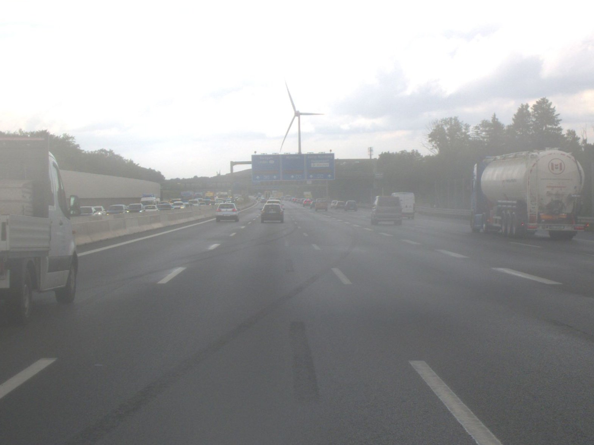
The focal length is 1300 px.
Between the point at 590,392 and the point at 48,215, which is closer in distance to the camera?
the point at 590,392

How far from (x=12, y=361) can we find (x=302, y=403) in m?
3.50

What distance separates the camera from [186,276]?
26.6 meters

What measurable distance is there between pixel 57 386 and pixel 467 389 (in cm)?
343

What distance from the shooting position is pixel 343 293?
22021 mm

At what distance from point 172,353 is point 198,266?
16.8 m

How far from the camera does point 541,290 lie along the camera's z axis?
23468 millimetres

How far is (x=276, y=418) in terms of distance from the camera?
30.4ft

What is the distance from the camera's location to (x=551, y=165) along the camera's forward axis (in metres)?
52.5

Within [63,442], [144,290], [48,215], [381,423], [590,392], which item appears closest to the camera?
[63,442]

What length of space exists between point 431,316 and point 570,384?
639cm

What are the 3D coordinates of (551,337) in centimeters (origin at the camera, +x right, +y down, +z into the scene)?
(290, 130, 1488)

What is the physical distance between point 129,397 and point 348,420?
1.84m

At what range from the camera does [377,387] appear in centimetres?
1101

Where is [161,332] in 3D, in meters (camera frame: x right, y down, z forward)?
(-1.61, 1.30, 15.42)

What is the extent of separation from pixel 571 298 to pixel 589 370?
29.9 ft

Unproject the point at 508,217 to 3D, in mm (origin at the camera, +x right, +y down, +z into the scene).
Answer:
(9853, -237, 60696)

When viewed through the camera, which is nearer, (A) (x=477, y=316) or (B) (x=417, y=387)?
(B) (x=417, y=387)

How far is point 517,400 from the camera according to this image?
33.2ft

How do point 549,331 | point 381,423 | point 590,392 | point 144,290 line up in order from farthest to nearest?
point 144,290
point 549,331
point 590,392
point 381,423

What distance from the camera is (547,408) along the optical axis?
32.1 feet

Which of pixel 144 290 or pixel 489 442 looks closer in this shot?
pixel 489 442

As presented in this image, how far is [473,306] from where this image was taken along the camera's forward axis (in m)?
19.1
